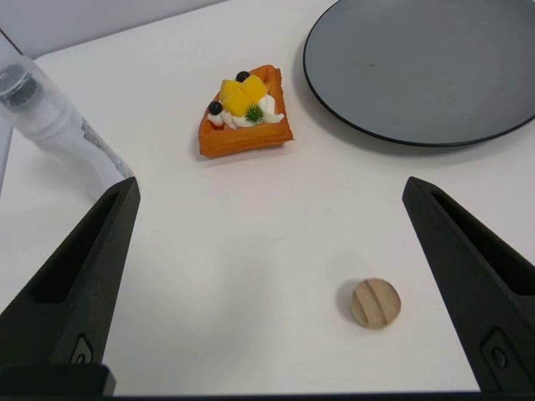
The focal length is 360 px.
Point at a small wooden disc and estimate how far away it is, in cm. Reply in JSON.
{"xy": [375, 307], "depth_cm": 24.0}
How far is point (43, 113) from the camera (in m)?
0.225
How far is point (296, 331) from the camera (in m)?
0.262
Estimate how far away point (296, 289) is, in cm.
27.6
